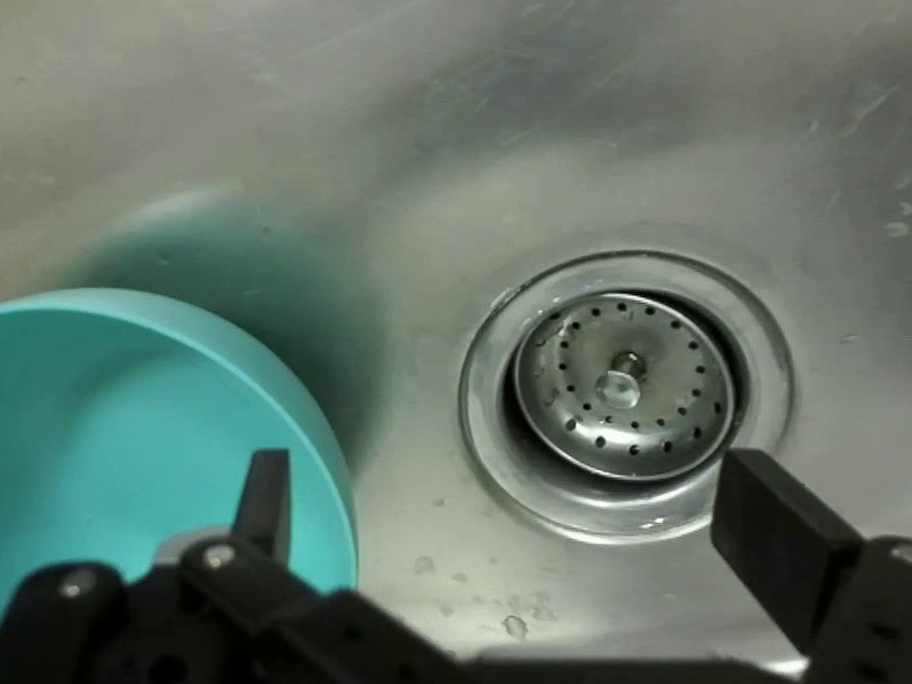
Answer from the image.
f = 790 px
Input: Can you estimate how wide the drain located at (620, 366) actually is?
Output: Around 77 mm, I'd say.
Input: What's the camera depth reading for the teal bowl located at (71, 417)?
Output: Maybe 313 mm.
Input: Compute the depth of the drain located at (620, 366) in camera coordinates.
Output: I'd estimate 294 mm.
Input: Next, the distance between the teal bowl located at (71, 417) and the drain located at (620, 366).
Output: I get 213 mm.
